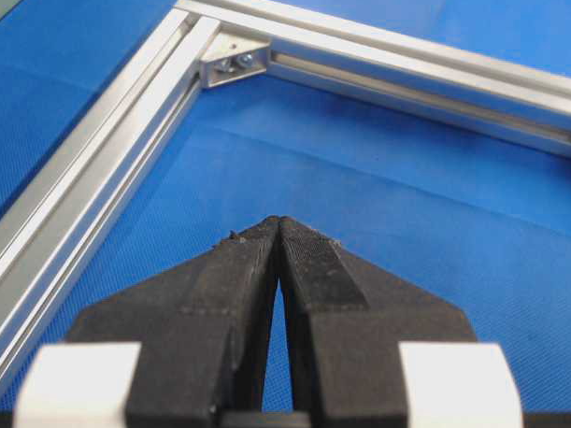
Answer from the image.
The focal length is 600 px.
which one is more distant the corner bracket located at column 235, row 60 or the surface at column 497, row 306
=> The corner bracket located at column 235, row 60
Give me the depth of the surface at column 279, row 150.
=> 12.1 inches
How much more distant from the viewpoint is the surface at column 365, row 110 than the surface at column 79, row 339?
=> 10.3 inches
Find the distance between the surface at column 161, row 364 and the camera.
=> 2.7 inches
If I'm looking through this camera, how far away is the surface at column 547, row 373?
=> 9.5 inches
